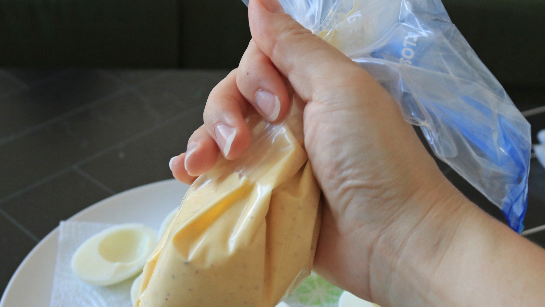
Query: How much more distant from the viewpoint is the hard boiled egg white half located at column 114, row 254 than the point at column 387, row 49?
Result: 106 mm.
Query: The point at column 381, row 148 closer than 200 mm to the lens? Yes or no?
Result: No.
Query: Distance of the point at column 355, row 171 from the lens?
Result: 326 mm.
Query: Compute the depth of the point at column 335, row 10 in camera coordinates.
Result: 341 mm.
